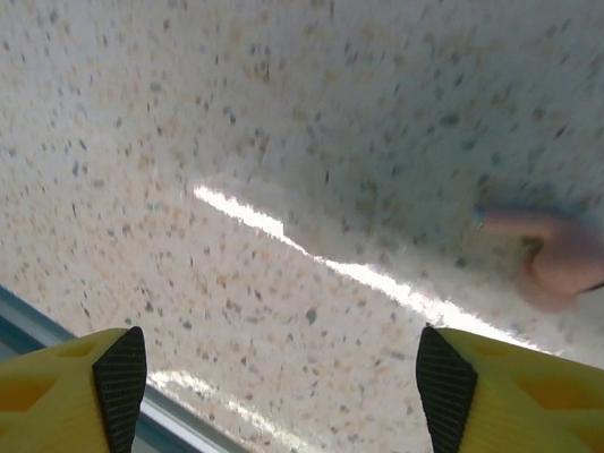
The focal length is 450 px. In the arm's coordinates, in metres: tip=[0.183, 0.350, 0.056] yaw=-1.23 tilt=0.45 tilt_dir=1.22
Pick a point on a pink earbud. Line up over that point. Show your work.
Pink earbud: at (572, 263)
Going straight down, the gripper lands at: (332, 273)
Gap right in the image ~ 0.062 m
Gap up in the image ~ 0.011 m
Image right, in the arm's axes = (cos(yaw), sin(yaw)) = (cos(-1.23), sin(-1.23)) = (0.334, -0.942)
Image up, in the arm's axes = (-sin(yaw), cos(yaw)) = (0.942, 0.334)
Move = gap right * image right + gap up * image up = 0.062 * (0.334, -0.942) + 0.011 * (0.942, 0.334) = (0.031, -0.055) m
New position = tip + move = (0.183, 0.350) + (0.031, -0.055) = (0.214, 0.295) m
Length of the move = sqrt(0.031**2 + (-0.055)**2) = 0.063 m
Lined up before the move (within 0.02 m)? 0.063 >= 0.02, so no
